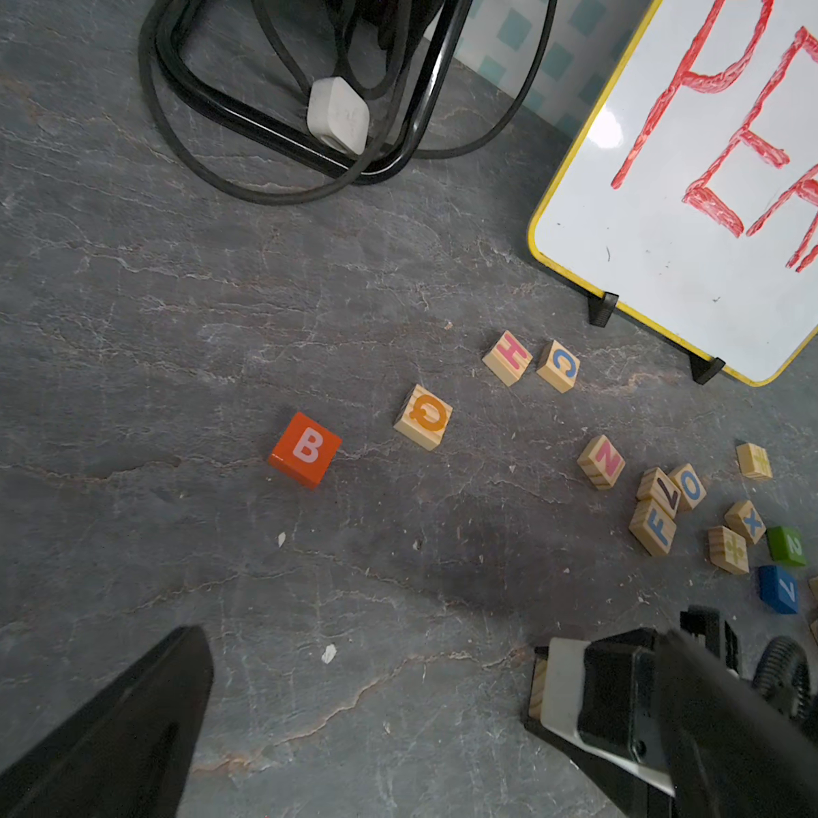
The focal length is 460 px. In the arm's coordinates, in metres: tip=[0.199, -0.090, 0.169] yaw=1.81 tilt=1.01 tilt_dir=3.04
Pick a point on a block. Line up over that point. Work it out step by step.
Block: pixel (305, 450)
Where the gripper would land: (271, 647)
Offset right in the picture: about 0.002 m
Offset up in the picture: about 0.091 m
Picture right, in the arm's axes = (cos(yaw), sin(yaw)) = (cos(1.81), sin(1.81)) = (-0.237, 0.972)
Picture up, in the arm's axes = (-sin(yaw), cos(yaw)) = (-0.972, -0.237)
Move = offset right * picture right + offset up * picture up = 0.002 * (-0.237, 0.972) + 0.091 * (-0.972, -0.237) = (-0.089, -0.020) m
Goal = tip + move = (0.199, -0.090) + (-0.089, -0.020) = (0.110, -0.110) m
Length of the move = sqrt((-0.089)^2 + (-0.020)^2) = 0.091 m
Lined up before the move (within 0.02 m)? 0.091 >= 0.02, so no
